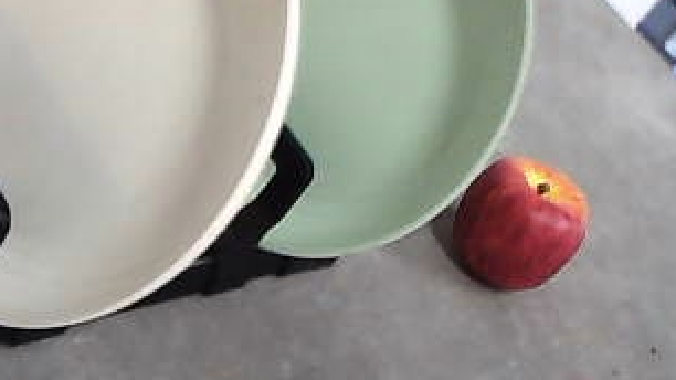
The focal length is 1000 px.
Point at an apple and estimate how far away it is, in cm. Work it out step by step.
Location: (520, 219)
Opposite edges: (468, 276), (566, 177)
Apparent span = √((566 − 468)² + (276 − 177)²) = 139 px
Physical span ≈ 7.9 cm
Distance = focal length × physical span ÷ apparent span = 1000 × 7.9 ÷ 139 = 56.8 cm
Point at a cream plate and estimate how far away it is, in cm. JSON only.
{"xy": [80, 38], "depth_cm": 38.8}
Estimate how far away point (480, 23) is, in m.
0.435
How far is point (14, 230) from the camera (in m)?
0.382
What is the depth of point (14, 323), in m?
0.355
